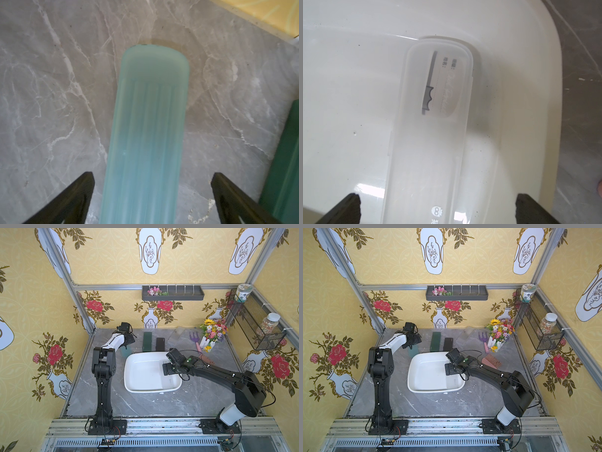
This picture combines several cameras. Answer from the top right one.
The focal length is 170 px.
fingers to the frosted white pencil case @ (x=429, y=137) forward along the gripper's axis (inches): 3.1
